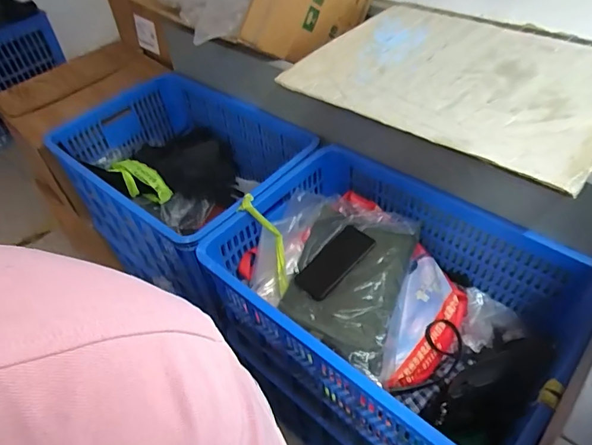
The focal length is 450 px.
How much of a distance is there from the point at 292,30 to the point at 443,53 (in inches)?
12.65

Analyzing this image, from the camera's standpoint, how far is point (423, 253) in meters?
0.930

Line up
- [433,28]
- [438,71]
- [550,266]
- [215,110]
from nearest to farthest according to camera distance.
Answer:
1. [550,266]
2. [438,71]
3. [433,28]
4. [215,110]

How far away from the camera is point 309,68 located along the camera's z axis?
0.940m

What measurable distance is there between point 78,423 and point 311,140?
918 millimetres

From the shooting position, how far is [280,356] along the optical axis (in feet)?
2.748

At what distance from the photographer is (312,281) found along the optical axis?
0.886m

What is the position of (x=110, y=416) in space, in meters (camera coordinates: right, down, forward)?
(-0.063, 0.066, 0.154)

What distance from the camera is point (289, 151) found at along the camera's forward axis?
111.5 cm

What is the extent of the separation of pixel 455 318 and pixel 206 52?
834 millimetres

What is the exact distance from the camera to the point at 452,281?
0.961 metres

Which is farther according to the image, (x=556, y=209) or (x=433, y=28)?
(x=433, y=28)

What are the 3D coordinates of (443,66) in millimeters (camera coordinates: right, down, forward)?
(295, -312, 904)

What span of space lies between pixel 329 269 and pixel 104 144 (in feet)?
2.414

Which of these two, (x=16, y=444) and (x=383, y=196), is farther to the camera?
(x=383, y=196)

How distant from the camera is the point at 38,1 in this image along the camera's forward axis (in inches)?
78.78

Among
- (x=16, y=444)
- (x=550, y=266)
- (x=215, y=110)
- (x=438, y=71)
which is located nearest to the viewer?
(x=16, y=444)

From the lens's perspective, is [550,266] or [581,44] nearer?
[550,266]

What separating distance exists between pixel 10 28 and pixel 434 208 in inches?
73.02

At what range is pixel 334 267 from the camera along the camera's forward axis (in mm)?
890

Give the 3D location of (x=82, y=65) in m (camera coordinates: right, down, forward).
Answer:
(-0.633, -0.466, 1.341)

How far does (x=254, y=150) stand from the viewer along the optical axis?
48.44 inches

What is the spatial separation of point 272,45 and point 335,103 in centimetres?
20.1
